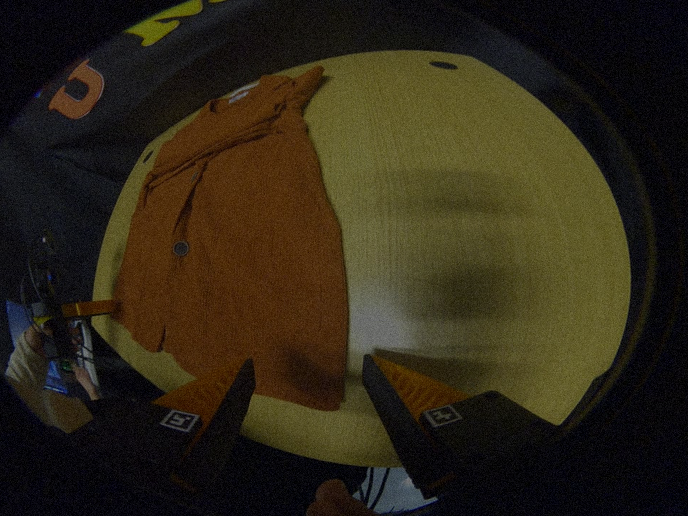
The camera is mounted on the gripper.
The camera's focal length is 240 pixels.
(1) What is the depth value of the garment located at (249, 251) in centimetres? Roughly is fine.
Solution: 21 cm
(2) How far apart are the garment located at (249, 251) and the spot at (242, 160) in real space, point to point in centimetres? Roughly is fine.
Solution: 15 cm
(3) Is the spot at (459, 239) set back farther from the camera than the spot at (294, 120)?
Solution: No
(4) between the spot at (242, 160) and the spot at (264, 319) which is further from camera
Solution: The spot at (242, 160)
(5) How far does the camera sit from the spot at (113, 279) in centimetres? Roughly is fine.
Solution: 34 cm
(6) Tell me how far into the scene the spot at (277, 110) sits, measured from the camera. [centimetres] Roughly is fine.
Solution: 25 cm
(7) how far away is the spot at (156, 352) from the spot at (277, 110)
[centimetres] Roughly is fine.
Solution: 43 cm
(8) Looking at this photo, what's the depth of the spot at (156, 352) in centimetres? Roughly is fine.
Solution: 22 cm
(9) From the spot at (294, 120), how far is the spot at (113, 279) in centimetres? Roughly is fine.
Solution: 56 cm
